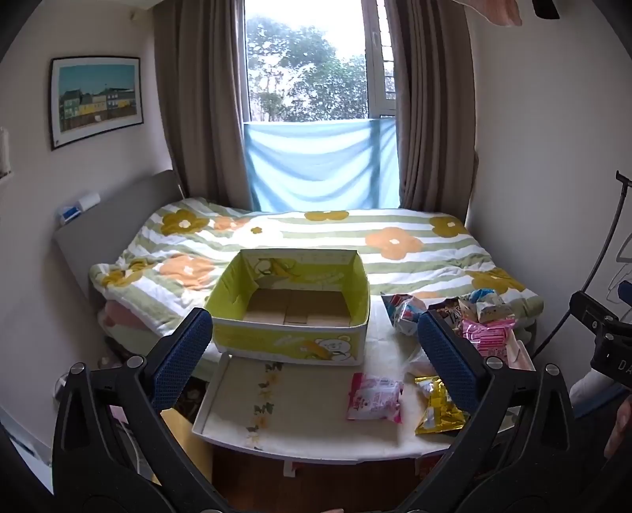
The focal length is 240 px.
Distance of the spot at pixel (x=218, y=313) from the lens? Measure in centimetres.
I'd say 46.0 centimetres.

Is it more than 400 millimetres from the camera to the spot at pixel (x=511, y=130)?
Yes.

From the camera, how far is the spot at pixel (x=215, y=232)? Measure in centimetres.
Roughly 134.0 centimetres.

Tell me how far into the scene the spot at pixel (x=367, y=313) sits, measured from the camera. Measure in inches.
Close to 15.9 inches.

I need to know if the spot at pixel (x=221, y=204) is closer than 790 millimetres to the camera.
No.

